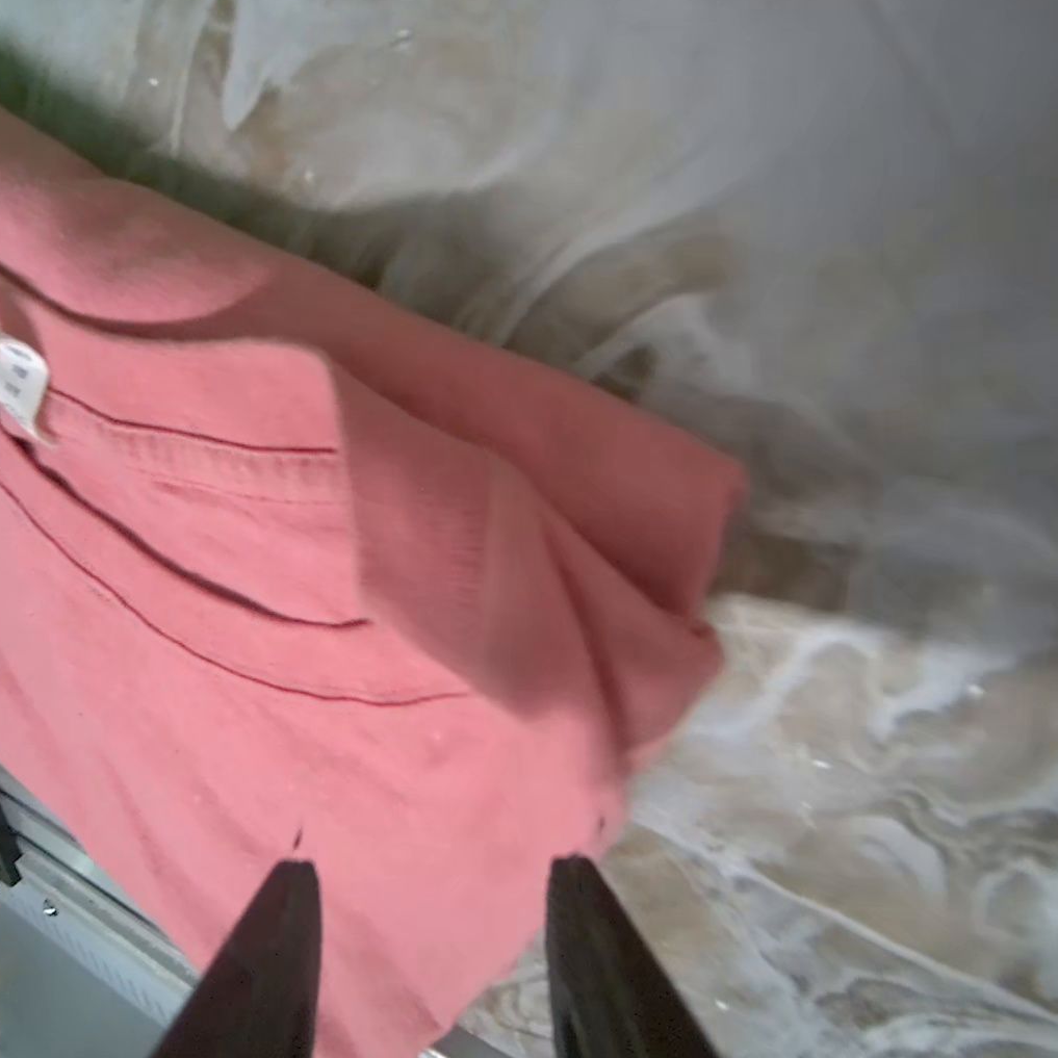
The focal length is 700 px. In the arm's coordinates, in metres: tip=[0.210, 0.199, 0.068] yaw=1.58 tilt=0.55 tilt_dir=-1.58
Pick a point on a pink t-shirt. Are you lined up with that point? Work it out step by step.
Pink t-shirt: pixel (207, 578)
Where the gripper would land: (590, 659)
Error right in the picture ≈ -0.081 m
Error up in the picture ≈ 0.004 m
Picture right, in the arm's axes = (cos(yaw), sin(yaw)) = (cos(1.58), sin(1.58)) = (-0.009, 1.000)
Picture up, in the arm's axes = (-sin(yaw), cos(yaw)) = (-1.000, -0.009)
Move = error right * picture right + error up * picture up = -0.081 * (-0.009, 1.000) + 0.004 * (-1.000, -0.009) = (-0.003, -0.081) m
Target = tip + move = (0.210, 0.199) + (-0.003, -0.081) = (0.207, 0.118) m
Distance to move = sqrt((-0.003)^2 + (-0.081)^2) = 0.081 m
Lined up (within 0.02 m)? 0.081 >= 0.02, so no
